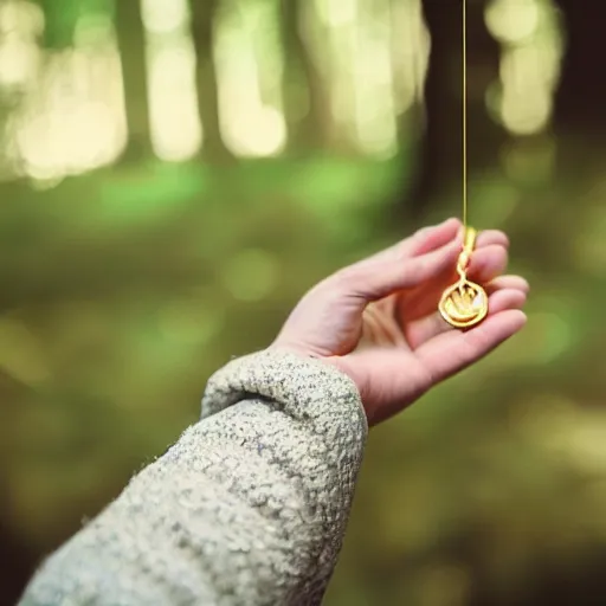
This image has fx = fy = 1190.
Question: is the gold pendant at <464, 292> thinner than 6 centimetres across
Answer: Yes

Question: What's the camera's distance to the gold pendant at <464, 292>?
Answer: 72.0 centimetres

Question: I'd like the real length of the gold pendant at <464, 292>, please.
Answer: 6.0 centimetres

